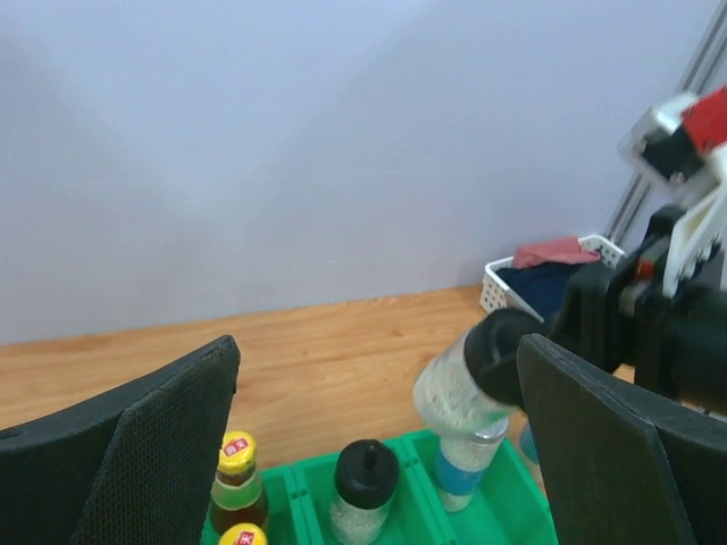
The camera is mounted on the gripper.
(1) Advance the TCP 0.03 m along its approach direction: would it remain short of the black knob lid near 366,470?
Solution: Yes.
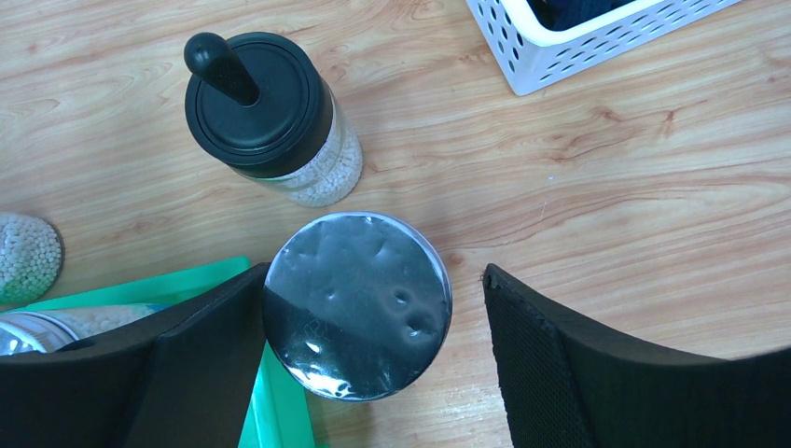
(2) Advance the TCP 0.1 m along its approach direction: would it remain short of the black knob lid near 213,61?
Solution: No.
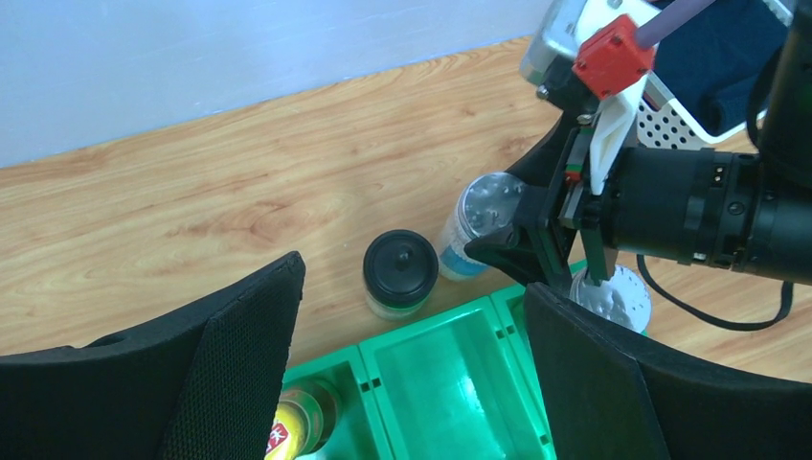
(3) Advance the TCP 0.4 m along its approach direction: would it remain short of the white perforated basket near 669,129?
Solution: No.
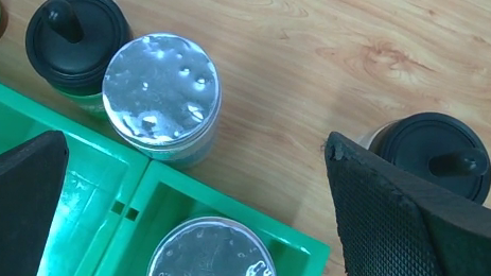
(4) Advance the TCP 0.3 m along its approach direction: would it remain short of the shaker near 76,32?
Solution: No.
